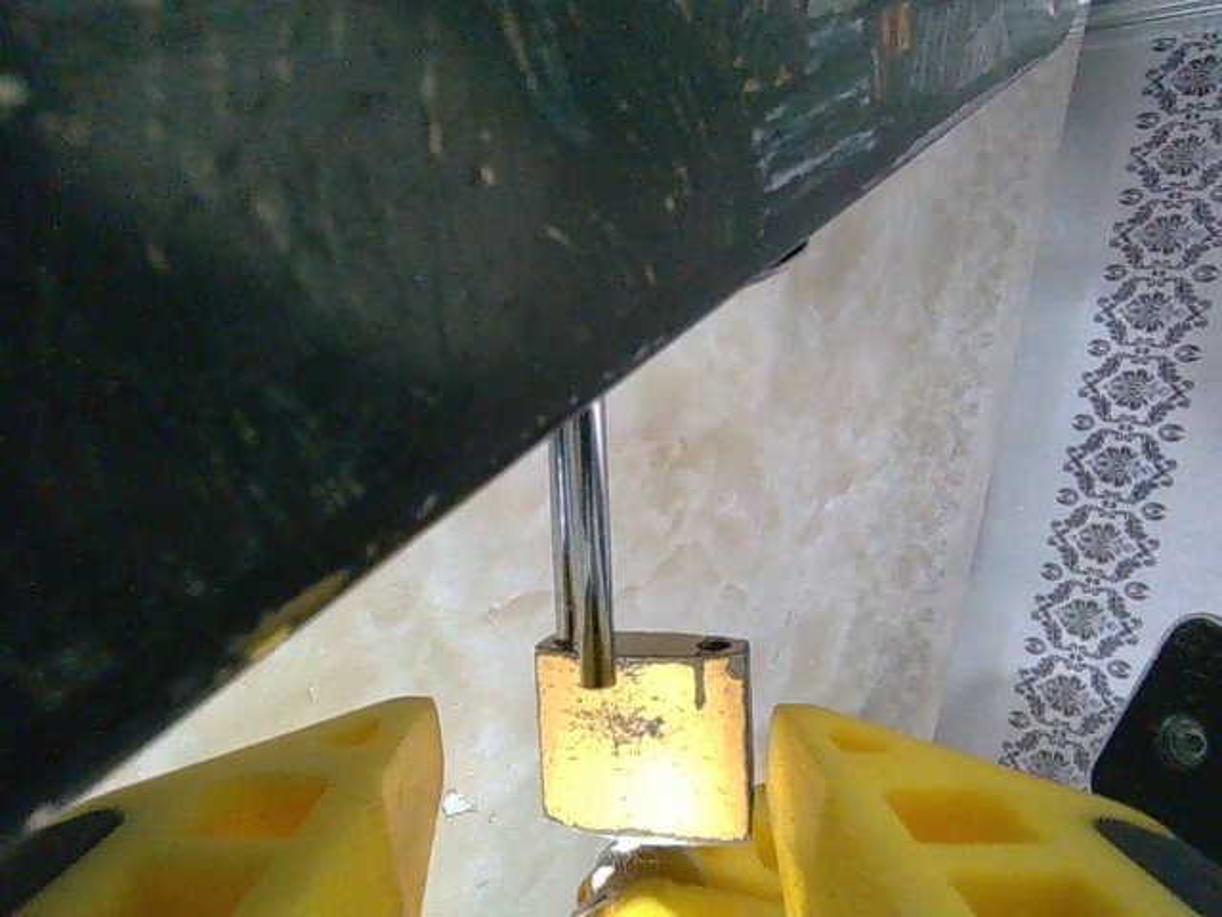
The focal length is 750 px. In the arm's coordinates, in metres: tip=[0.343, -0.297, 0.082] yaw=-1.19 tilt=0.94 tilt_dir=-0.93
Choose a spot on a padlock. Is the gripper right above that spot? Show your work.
Padlock: at (642, 711)
Spot straight below the gripper: (545, 712)
Offset right in the image ≈ 0.009 m
Offset up in the image ≈ -0.001 m
Image right, in the arm's axes = (cos(yaw), sin(yaw)) = (cos(-1.19), sin(-1.19)) = (0.372, -0.928)
Image up, in the arm's axes = (-sin(yaw), cos(yaw)) = (0.928, 0.372)
Move = offset right · image right + offset up · image up = 0.009 · (0.372, -0.928) + (-0.001) · (0.928, 0.372) = (0.002, -0.009) m
Goal = tip + move = (0.343, -0.297) + (0.002, -0.009) = (0.345, -0.306) m
Length of the move = √(0.002² + (-0.009)²) = 0.009 m
Lined up (within 0.02 m)? 0.009 < 0.02, so yes
